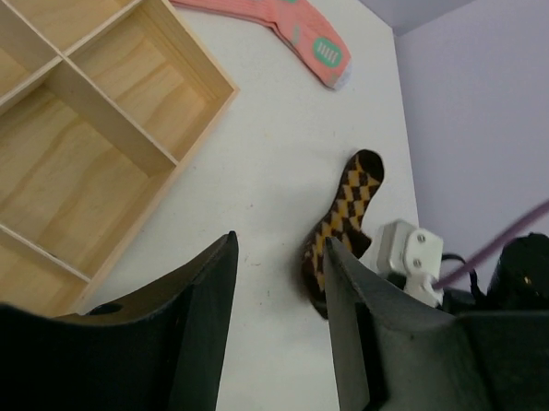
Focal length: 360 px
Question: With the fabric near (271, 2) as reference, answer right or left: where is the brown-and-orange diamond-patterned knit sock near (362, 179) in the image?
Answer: right

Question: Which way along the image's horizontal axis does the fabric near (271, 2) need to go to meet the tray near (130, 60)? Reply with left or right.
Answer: left

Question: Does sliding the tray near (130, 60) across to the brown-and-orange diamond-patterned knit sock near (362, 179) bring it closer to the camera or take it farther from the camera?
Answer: farther

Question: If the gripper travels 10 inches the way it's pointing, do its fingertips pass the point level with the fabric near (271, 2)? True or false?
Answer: false

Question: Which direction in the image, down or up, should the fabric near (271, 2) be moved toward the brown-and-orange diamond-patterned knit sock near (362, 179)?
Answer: down

